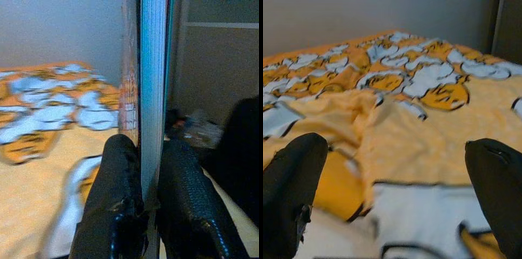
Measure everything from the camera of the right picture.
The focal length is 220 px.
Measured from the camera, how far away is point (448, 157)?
0.340 m

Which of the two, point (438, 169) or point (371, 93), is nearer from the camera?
point (438, 169)

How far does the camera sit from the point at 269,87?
757 millimetres

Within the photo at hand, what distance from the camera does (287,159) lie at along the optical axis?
0.071m

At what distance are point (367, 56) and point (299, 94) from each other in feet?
1.040

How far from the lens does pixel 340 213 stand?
0.289 m

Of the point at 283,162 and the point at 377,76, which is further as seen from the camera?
the point at 377,76

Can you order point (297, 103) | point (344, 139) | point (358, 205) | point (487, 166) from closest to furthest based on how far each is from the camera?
point (487, 166)
point (358, 205)
point (344, 139)
point (297, 103)

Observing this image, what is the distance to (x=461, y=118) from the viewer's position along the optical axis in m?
0.455

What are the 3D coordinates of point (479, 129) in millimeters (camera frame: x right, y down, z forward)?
(162, 1, 422)

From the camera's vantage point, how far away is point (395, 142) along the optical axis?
35.8cm

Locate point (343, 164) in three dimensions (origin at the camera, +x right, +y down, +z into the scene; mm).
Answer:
(-78, 56, 346)

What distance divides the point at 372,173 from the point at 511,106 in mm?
334

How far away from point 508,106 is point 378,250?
1.256 ft

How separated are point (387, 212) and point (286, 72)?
824 millimetres

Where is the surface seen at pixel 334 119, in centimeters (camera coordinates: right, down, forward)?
(-10.9, -1.8, 40.5)

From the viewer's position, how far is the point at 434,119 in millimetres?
461

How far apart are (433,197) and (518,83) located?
408mm

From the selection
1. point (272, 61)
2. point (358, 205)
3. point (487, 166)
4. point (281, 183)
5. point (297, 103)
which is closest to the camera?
point (281, 183)

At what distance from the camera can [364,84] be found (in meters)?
0.676

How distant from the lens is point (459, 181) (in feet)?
0.956

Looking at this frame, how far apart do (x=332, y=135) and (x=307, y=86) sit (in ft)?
1.332

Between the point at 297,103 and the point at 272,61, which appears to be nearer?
the point at 297,103
